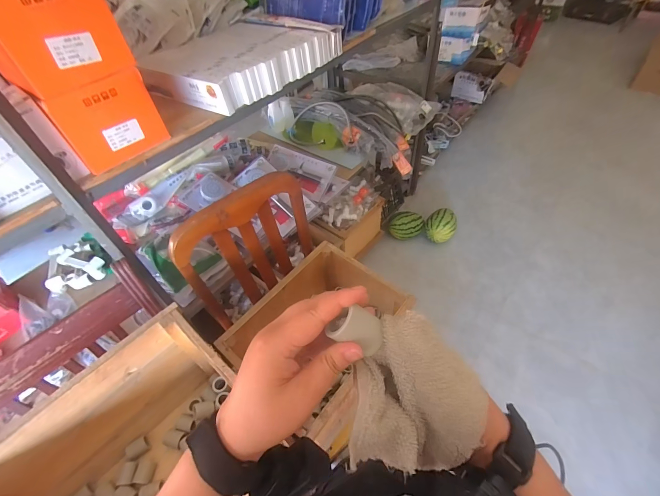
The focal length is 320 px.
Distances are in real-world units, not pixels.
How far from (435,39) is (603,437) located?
1781mm

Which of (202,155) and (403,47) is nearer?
(202,155)

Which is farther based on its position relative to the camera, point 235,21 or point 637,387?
point 637,387

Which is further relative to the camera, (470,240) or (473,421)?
(470,240)

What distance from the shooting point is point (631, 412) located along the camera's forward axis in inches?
47.46

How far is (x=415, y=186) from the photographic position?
2107 mm

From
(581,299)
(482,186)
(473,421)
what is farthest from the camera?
(482,186)

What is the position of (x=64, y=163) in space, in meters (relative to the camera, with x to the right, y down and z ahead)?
(-0.477, -0.151, 0.566)

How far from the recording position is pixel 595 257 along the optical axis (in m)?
1.63

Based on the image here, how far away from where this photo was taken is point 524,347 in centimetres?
139.0

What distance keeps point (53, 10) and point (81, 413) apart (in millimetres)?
646

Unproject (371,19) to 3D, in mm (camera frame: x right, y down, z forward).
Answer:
(140, -775, 1072)

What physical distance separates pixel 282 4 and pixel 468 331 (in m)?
1.49

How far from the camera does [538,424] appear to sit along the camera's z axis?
3.991 ft

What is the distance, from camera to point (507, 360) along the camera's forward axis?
1.36 metres

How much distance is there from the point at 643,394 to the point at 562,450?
423 millimetres

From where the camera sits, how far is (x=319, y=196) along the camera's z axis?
1224 millimetres

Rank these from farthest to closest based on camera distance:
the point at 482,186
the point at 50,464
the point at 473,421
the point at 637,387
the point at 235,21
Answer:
the point at 482,186
the point at 637,387
the point at 235,21
the point at 50,464
the point at 473,421

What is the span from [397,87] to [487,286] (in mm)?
1143

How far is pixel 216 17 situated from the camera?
0.99 metres

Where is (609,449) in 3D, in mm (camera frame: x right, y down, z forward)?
(1017, 731, 1148)

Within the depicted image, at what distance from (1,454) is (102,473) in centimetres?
22.3

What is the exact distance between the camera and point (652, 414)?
1190mm
